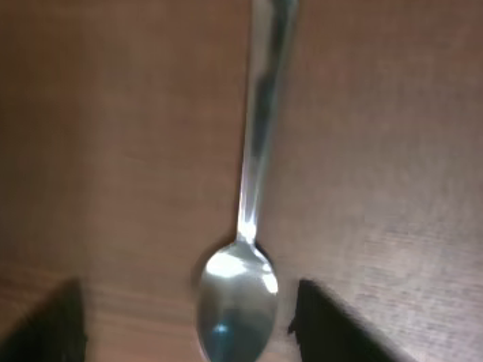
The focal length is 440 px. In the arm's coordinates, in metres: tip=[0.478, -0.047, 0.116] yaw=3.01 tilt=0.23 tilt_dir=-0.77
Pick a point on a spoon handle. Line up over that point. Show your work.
Spoon handle: pixel (274, 4)
Where the gripper would land: (236, 140)
Gap right in the image ≈ 0.014 m
Gap up in the image ≈ 0.062 m
Image right, in the arm's axes = (cos(yaw), sin(yaw)) = (cos(3.01), sin(3.01)) = (-0.991, 0.131)
Image up, in the arm's axes = (-sin(yaw), cos(yaw)) = (-0.131, -0.991)
Move = gap right × image right + gap up × image up = 0.014 × (-0.991, 0.131) + 0.062 × (-0.131, -0.991) = (-0.022, -0.060) m
Target = tip + move = (0.478, -0.047) + (-0.022, -0.060) = (0.456, -0.107) m
Length of the move = √((-0.022)² + (-0.060)²) = 0.064 m
Already lined up (within 0.02 m)? 0.064 ≥ 0.02, so no
